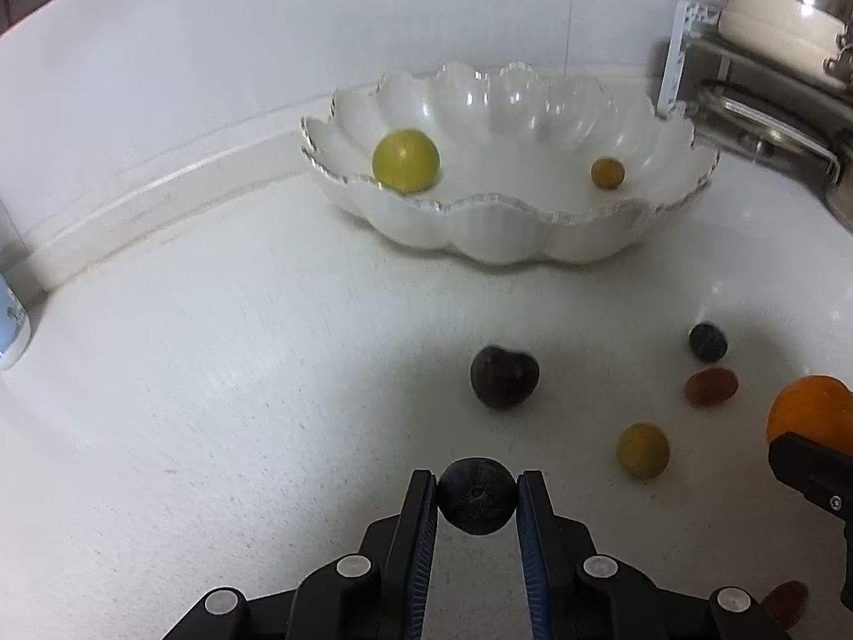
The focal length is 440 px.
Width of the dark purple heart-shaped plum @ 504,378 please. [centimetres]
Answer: I'd estimate 2.9cm.
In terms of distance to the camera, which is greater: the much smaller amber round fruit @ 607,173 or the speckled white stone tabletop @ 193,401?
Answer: The much smaller amber round fruit, it's more distant.
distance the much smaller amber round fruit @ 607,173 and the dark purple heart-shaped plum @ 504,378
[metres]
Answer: Just about 0.209m.
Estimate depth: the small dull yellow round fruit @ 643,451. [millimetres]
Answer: It's about 167mm away.
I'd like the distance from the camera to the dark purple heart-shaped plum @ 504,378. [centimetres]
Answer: Roughly 18.5cm.
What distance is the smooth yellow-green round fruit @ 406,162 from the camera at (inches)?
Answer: It's 10.8in away.
